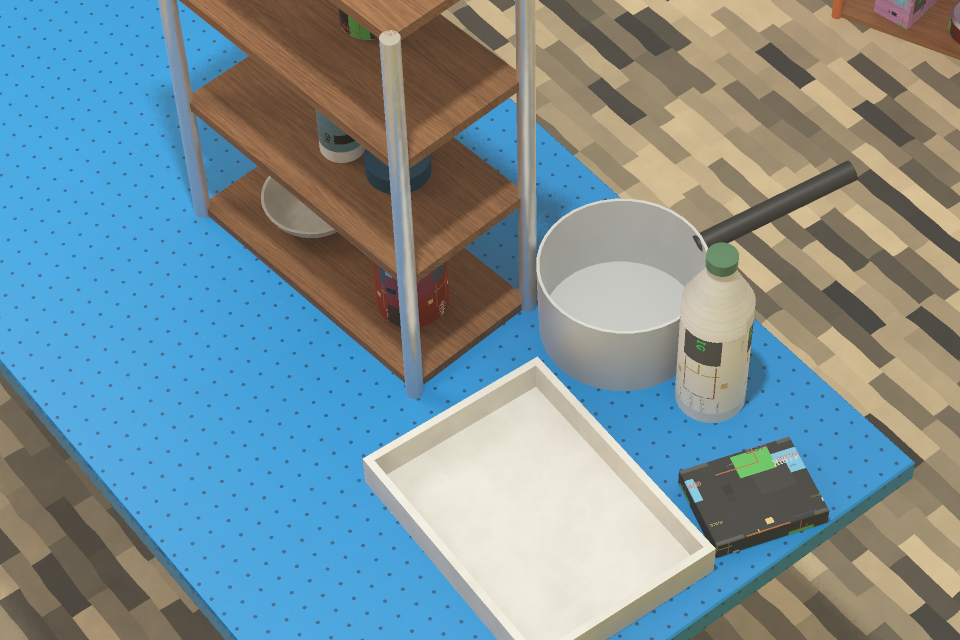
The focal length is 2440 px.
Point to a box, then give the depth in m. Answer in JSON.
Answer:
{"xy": [753, 497], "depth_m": 2.283}

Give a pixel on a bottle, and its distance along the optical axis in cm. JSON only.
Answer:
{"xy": [715, 339], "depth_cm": 226.0}

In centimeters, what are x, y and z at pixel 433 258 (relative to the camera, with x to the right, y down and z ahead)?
(-4.3, -5.7, 227.7)

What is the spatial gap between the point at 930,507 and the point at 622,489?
92.0cm

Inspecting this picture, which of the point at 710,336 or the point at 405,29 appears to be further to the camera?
the point at 710,336

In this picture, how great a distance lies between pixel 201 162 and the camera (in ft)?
8.132

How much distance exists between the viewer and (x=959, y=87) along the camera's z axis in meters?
3.572

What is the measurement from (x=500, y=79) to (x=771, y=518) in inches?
18.87

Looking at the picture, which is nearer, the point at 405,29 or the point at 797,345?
the point at 405,29

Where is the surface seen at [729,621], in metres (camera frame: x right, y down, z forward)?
(0.309, 0.373, 3.019)

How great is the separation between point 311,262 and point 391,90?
46.8 centimetres

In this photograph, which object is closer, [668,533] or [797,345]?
[668,533]

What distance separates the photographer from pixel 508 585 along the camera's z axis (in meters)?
2.250

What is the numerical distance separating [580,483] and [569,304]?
0.217m

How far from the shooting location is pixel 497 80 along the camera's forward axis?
7.210ft

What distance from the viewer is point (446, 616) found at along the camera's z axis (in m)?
2.234

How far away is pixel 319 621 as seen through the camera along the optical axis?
7.329 ft

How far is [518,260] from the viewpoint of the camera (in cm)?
249.5

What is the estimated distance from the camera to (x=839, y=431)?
2354 mm
